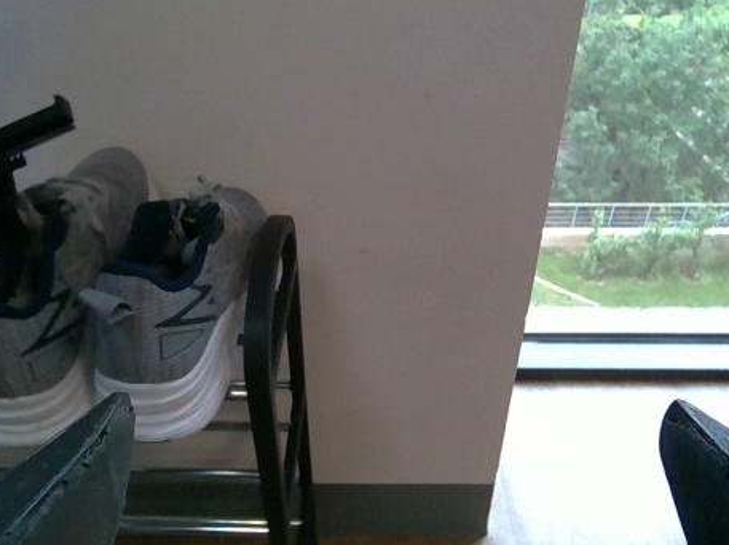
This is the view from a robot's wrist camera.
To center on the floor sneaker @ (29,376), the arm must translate left.
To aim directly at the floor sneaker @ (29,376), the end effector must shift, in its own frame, down.
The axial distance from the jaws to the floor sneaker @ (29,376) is 23 cm.
